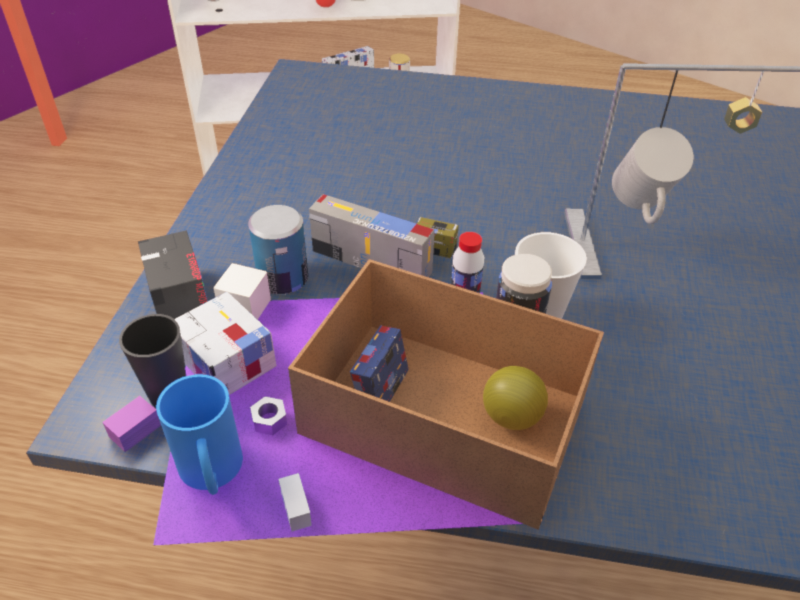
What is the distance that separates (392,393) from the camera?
916 mm

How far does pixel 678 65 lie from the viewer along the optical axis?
3.090ft

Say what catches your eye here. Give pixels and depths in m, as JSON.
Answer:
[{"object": "cup", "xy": [153, 341], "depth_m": 0.897}, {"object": "bottle", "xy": [468, 263], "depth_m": 0.995}]

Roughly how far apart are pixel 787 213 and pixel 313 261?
2.556 ft

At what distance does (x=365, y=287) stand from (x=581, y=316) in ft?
1.035

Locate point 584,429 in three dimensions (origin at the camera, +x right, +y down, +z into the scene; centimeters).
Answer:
(22.4, 15.7, 89.7)

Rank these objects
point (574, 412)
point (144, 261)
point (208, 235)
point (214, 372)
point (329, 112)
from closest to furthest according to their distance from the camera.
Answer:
point (574, 412) → point (214, 372) → point (144, 261) → point (208, 235) → point (329, 112)

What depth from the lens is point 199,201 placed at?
1219mm

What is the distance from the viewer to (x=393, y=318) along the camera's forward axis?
0.983m

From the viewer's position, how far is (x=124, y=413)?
869mm

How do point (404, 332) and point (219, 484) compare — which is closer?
point (219, 484)

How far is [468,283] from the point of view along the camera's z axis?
40.03 inches

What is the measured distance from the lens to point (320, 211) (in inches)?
42.04

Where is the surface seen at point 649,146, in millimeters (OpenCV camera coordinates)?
(337, -207, 998)

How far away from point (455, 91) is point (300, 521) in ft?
3.258

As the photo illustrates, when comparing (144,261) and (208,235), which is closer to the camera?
(144,261)

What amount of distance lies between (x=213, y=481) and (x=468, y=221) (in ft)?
2.001

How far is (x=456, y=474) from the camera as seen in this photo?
79.8 centimetres
